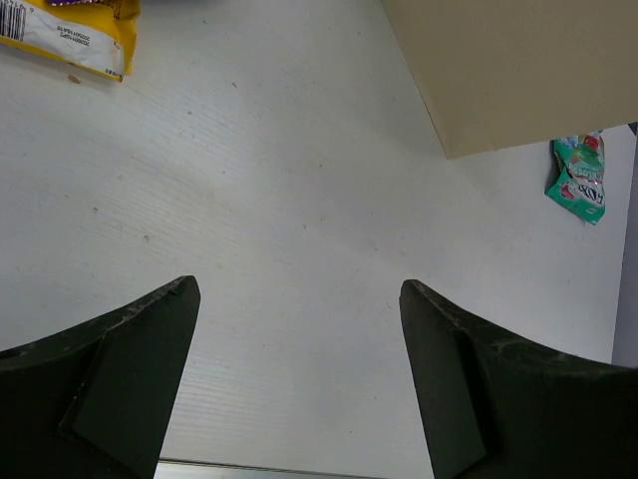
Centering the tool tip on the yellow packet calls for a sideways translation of 125 mm to the left.
